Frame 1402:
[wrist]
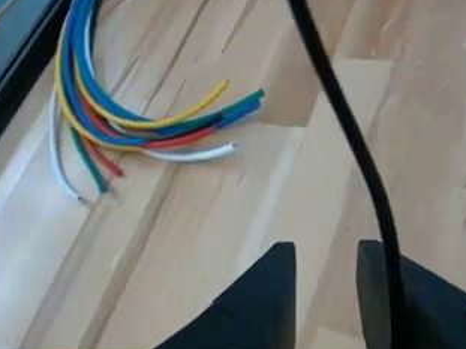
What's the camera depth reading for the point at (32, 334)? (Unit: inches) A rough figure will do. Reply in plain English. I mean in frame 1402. It's about 12 inches away.
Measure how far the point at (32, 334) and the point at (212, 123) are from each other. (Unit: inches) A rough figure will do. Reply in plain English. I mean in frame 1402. My estimate is 7 inches.
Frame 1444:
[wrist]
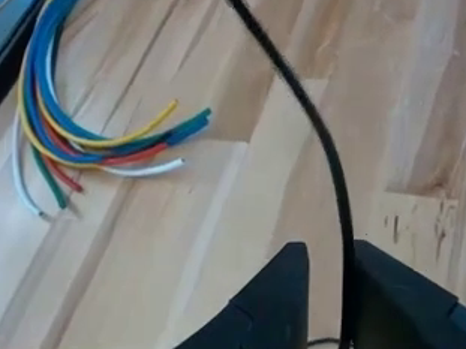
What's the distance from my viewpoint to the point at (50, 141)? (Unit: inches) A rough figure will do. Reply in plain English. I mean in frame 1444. It's 15 inches away.
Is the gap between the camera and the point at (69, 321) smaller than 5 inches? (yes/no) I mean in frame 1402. no
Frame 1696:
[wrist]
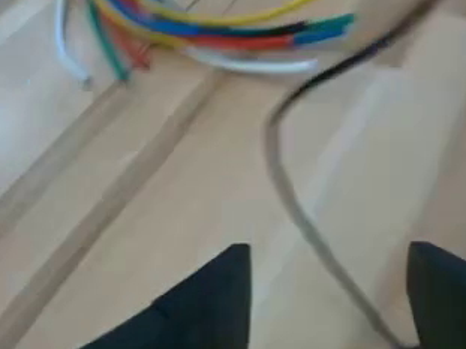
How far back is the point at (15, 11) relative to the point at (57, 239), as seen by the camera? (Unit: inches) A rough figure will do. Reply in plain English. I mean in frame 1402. The gap is 90 inches.
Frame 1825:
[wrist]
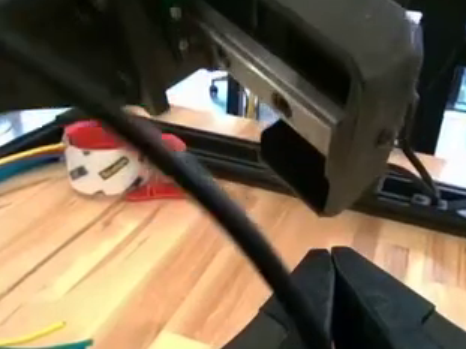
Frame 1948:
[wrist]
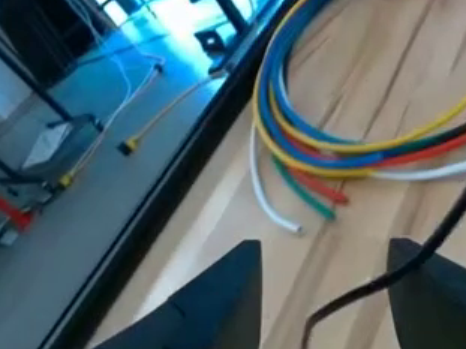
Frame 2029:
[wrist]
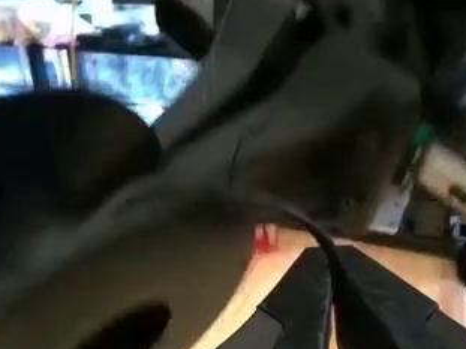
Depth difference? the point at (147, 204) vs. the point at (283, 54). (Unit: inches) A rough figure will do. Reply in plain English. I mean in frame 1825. 16 inches farther.
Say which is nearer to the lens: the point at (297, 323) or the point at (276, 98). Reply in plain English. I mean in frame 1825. It's the point at (297, 323).
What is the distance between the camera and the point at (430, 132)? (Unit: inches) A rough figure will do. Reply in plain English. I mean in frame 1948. Somewhere near 11 inches.
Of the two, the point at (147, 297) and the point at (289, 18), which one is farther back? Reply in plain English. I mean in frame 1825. The point at (147, 297) is farther.
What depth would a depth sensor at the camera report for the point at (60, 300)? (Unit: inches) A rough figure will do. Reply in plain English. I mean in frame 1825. Its depth is about 15 inches.
